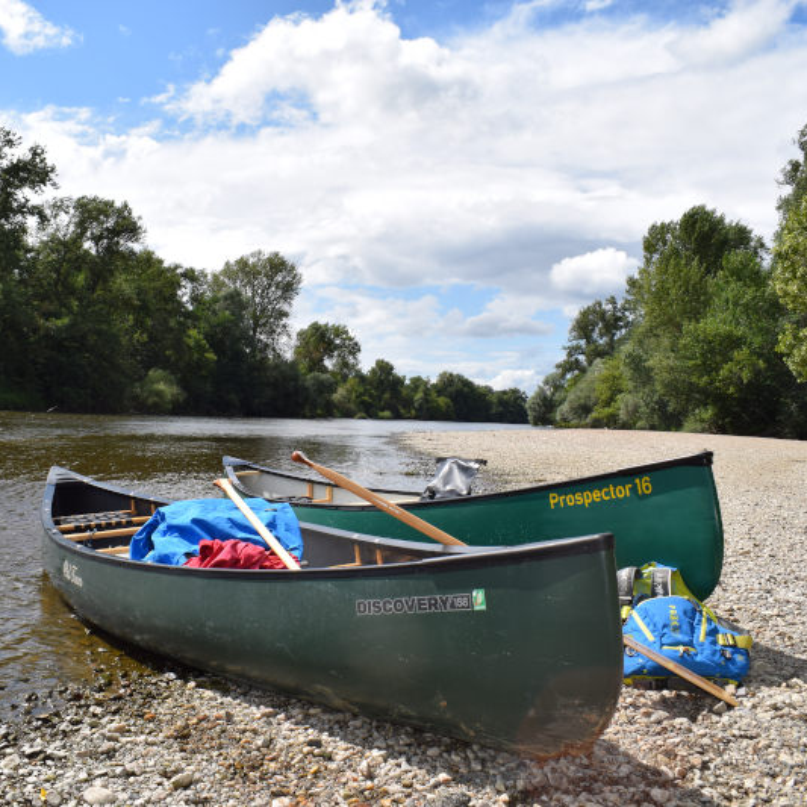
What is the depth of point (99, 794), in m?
3.322
